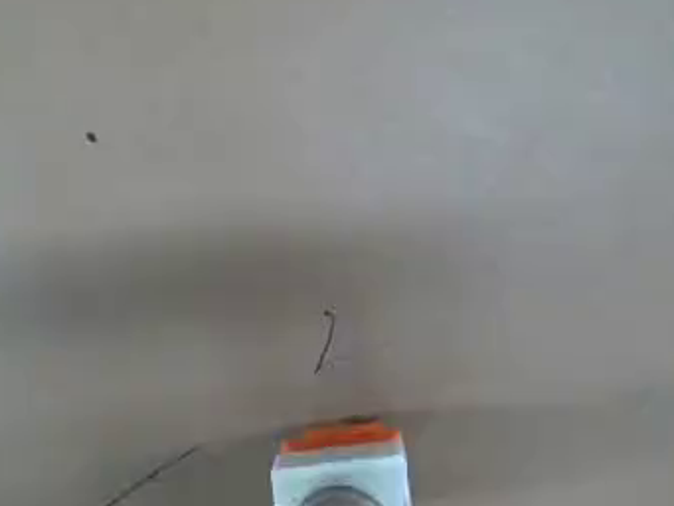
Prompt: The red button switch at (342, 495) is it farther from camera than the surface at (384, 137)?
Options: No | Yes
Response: No

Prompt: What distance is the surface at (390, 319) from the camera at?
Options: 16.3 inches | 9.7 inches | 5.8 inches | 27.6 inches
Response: 9.7 inches

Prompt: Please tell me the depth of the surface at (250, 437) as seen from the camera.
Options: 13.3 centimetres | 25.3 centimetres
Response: 25.3 centimetres

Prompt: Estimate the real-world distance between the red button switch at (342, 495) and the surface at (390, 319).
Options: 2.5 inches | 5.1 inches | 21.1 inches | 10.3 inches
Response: 2.5 inches

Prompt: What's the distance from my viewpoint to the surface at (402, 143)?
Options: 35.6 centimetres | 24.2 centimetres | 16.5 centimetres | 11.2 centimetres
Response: 24.2 centimetres

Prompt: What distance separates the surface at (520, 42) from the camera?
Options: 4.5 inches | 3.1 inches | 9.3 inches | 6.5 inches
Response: 9.3 inches

